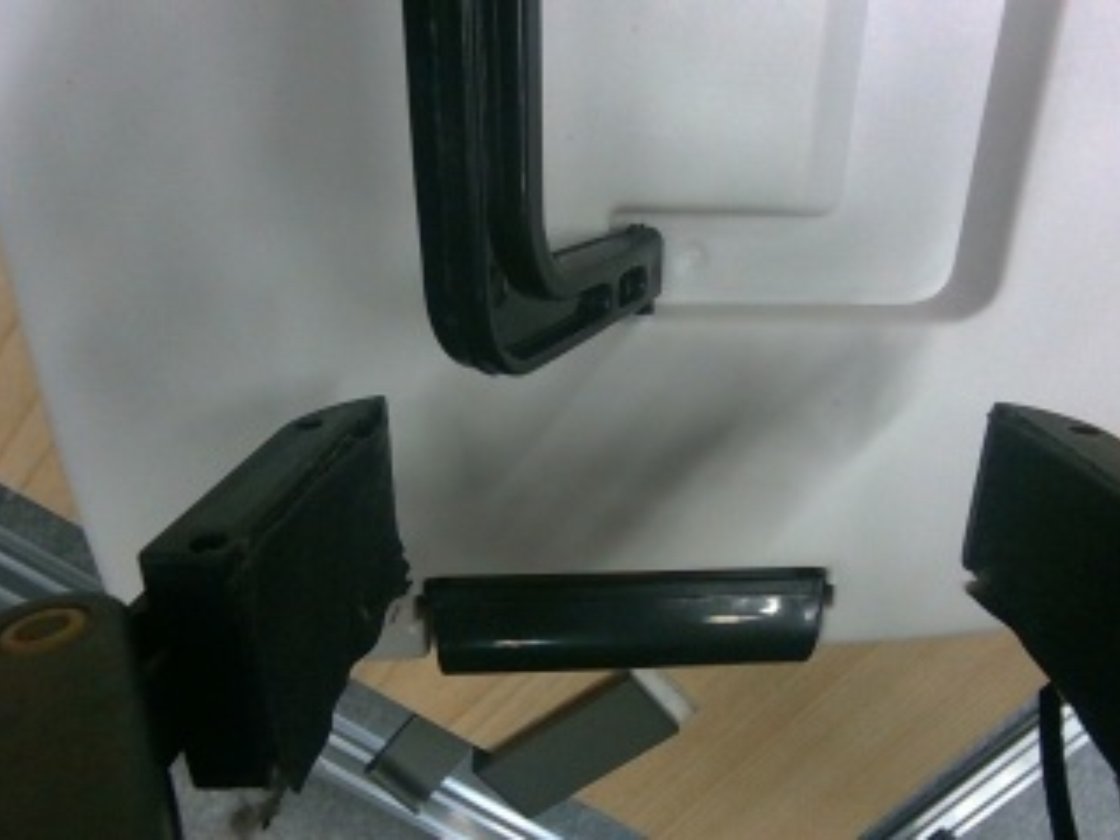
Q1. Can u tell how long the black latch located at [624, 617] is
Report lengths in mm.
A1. 66

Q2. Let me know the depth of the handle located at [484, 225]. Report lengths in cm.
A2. 6.6

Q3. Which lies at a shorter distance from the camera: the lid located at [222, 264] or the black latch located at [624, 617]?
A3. lid

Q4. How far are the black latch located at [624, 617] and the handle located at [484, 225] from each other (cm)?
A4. 8.1

